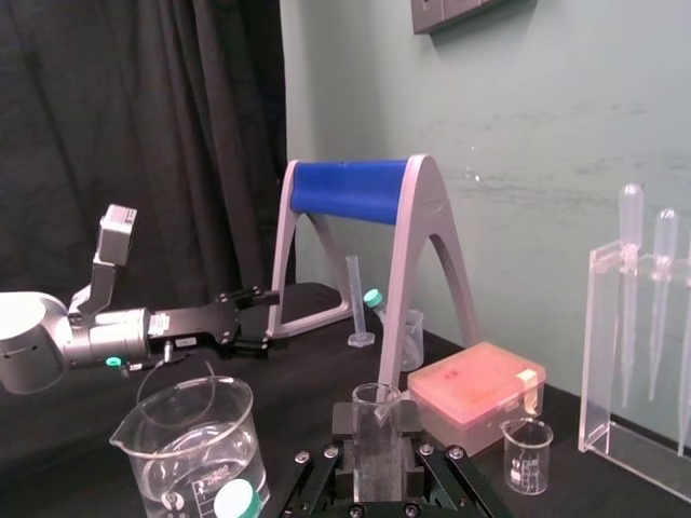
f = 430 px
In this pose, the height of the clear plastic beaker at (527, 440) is 47 mm.
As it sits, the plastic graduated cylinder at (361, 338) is 127 mm tall.
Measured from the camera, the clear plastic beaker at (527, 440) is 363 mm away.
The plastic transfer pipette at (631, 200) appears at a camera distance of 316 mm.
